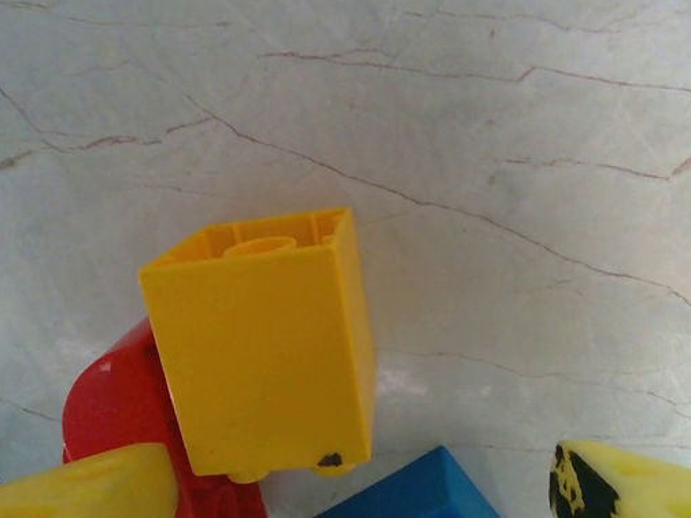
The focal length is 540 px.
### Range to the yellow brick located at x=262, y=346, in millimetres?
85

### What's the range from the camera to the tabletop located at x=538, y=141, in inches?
4.1

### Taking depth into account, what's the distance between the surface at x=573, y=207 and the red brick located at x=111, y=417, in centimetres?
9.4

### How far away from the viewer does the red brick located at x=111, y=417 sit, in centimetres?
9.1

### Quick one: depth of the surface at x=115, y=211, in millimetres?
114

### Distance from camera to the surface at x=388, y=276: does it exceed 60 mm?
Yep.

